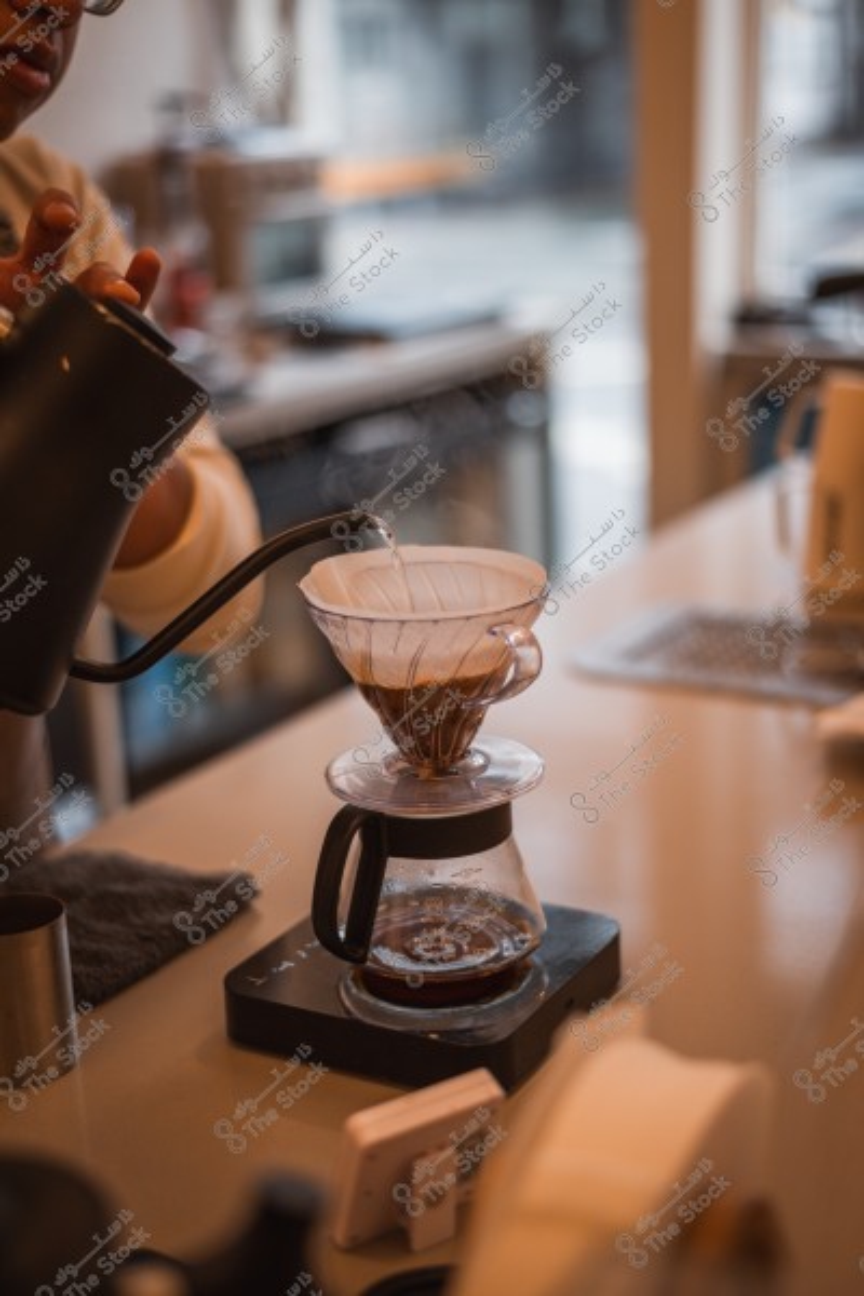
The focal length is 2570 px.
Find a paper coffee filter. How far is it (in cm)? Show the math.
Location: (424, 614)
Edges: (314, 618), (541, 603)
Size in the image = sqrt((541 - 314)^2 + (618 - 603)^2) = 227 px
Actual size ≈ 10.7 cm
Distance = focal length * actual size / size in the image = 2570 * 10.7 / 227 = 121.1 cm
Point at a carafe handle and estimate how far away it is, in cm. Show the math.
Location: (361, 882)
Edges: (340, 957), (357, 806)
Size in the image = sqrt((357 - 340)^2 + (957 - 806)^2) = 152 px
Actual size ≈ 7.0 cm
Distance = focal length * actual size / size in the image = 2570 * 7.0 / 152 = 118.4 cm
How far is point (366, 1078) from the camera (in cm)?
121.1
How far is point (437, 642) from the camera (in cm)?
118.5
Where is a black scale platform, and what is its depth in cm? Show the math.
Location: (420, 1057)
Edges: (230, 1022), (614, 988)
Size in the image = sqrt((614 - 230)^2 + (1022 - 988)^2) = 386 px
Actual size ≈ 18.4 cm
Distance = focal length * actual size / size in the image = 2570 * 18.4 / 386 = 122.5 cm
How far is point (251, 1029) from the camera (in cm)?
124.2
